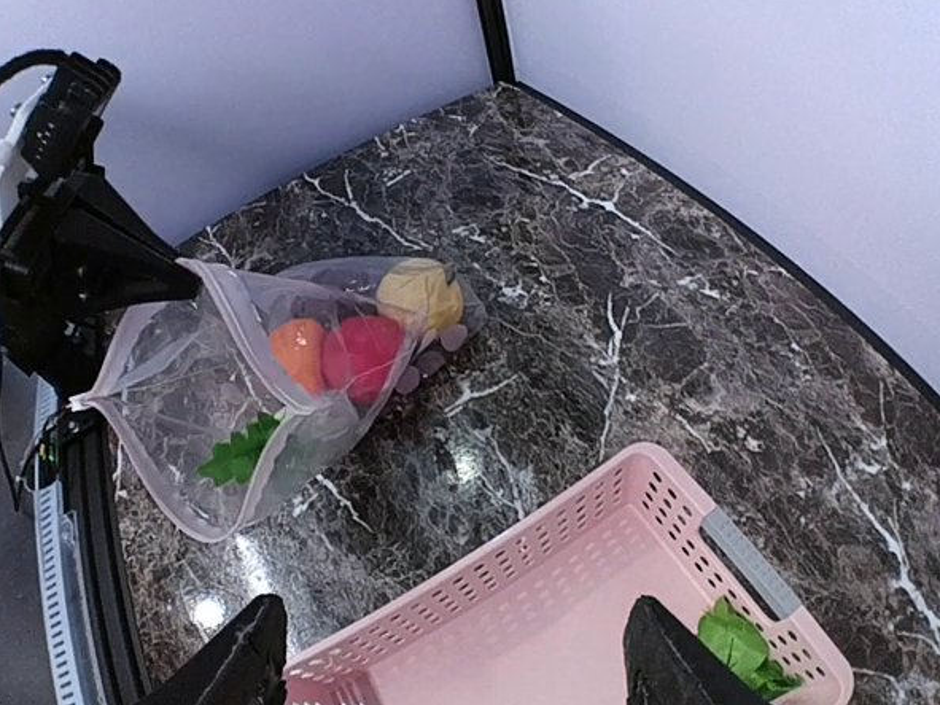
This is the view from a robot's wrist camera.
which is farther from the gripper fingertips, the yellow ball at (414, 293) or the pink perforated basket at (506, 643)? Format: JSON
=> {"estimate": "yellow ball"}
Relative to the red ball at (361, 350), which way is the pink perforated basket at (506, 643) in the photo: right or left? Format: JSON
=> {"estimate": "right"}
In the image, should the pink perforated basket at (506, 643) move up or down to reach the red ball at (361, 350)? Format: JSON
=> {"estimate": "up"}
